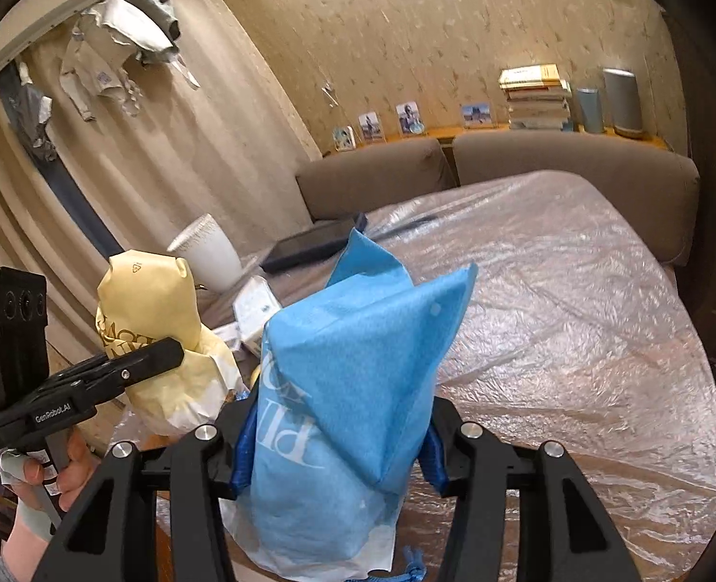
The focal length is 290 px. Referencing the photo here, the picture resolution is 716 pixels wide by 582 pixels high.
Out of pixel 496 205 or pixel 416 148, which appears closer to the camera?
pixel 496 205

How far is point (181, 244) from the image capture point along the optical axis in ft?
1.23

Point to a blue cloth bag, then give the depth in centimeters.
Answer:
[348,390], 7.4 centimeters

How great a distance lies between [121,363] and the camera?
112 mm

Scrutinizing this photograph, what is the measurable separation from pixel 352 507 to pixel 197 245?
1.357ft

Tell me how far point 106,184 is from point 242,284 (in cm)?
112.4

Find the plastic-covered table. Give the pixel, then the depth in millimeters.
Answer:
[567,318], 177 millimeters

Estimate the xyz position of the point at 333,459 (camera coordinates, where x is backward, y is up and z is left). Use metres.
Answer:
(-0.070, -0.046, 0.006)

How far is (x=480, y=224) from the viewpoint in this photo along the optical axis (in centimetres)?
29.9

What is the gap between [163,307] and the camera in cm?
13.2

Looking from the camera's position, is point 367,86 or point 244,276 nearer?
point 244,276

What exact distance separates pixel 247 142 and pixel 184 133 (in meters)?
0.35

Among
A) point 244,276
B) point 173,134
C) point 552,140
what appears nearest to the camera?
point 244,276

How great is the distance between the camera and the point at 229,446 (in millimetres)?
70

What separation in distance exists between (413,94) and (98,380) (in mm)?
1436

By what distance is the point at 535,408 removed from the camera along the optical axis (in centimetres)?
14.7

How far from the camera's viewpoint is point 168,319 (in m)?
0.14

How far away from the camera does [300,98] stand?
4.761 feet

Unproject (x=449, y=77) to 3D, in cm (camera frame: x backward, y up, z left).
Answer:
(-95.4, 89.4, -39.7)
